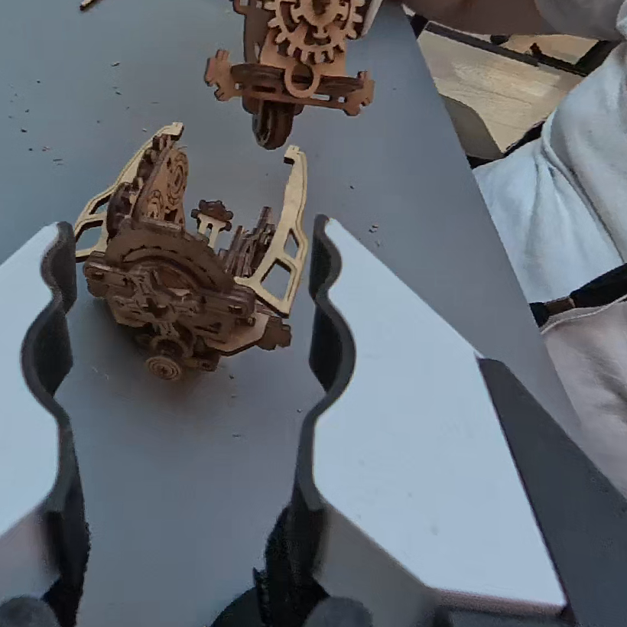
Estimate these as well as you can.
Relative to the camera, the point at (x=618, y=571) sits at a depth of 73 millimeters.
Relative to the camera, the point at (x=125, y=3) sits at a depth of 322 millimeters.
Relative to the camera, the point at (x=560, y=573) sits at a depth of 71 millimeters.
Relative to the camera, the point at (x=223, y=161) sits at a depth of 298 millimeters.
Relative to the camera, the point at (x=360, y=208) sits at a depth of 333 millimeters.
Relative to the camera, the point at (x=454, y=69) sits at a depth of 2218 millimeters.
